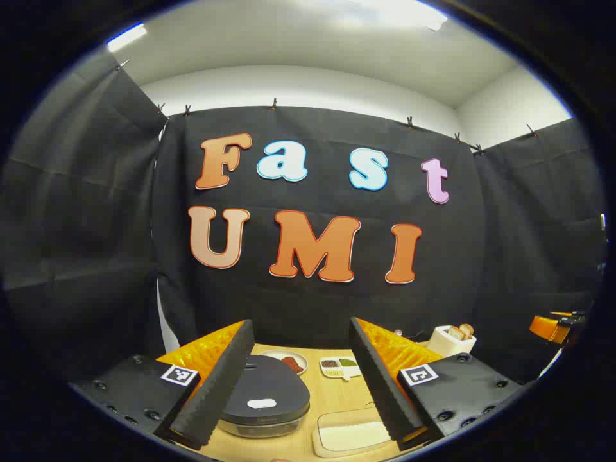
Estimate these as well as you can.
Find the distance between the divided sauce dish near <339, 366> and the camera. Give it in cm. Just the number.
63.0

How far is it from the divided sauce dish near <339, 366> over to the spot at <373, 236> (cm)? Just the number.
63.3

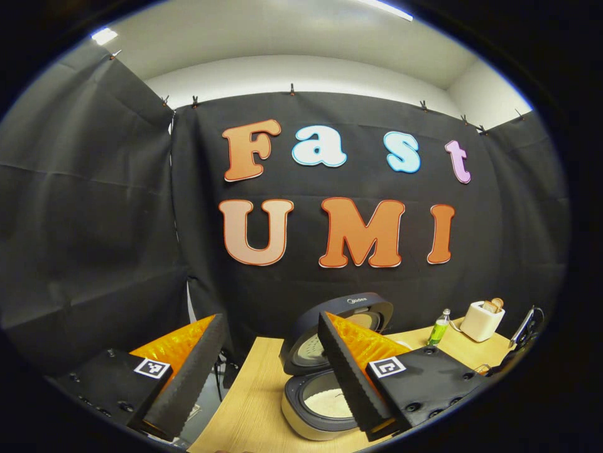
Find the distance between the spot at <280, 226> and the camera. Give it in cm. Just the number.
82.2

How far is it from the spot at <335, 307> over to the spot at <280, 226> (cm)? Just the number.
55.3

